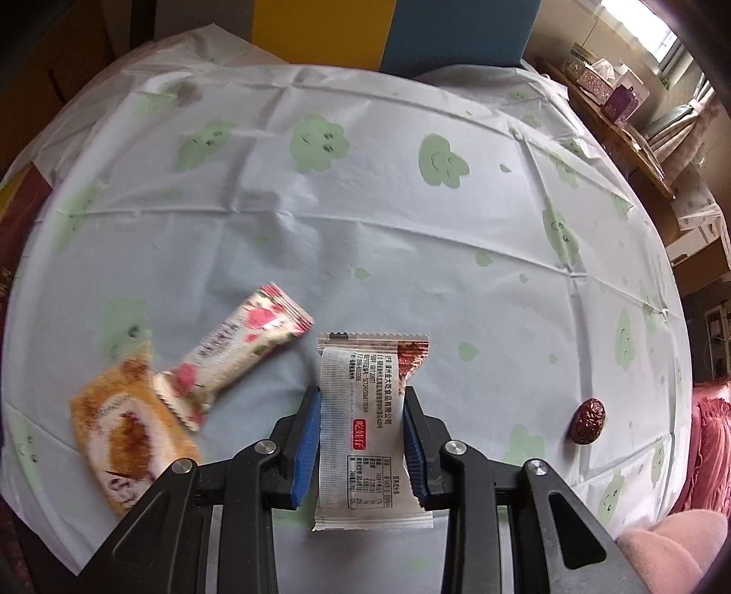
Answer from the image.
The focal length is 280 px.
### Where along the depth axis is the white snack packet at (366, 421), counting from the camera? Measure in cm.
10.3 centimeters.

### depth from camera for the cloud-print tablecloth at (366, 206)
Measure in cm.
Its depth is about 16.9 centimeters.

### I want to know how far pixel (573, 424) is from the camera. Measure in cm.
Its depth is about 14.2 centimeters.

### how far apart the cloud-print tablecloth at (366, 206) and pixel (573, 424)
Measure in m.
Around 0.206 meters.

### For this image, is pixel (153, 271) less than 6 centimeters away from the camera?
no

